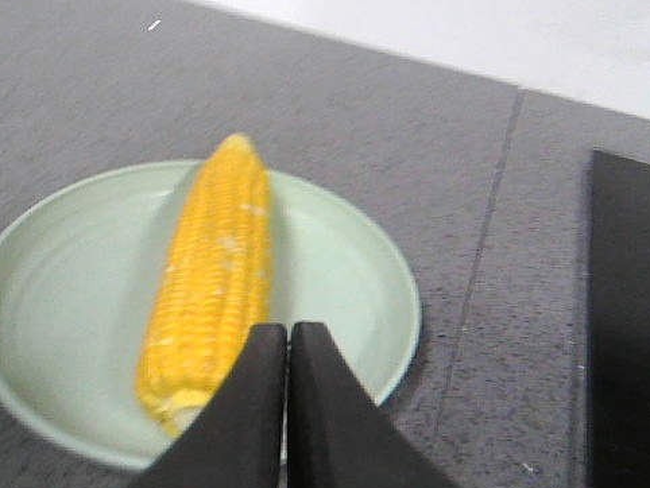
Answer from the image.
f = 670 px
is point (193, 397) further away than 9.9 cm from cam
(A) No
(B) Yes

B

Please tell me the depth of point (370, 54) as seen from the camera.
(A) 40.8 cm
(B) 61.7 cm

B

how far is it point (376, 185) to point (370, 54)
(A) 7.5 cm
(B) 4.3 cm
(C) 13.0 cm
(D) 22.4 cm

D

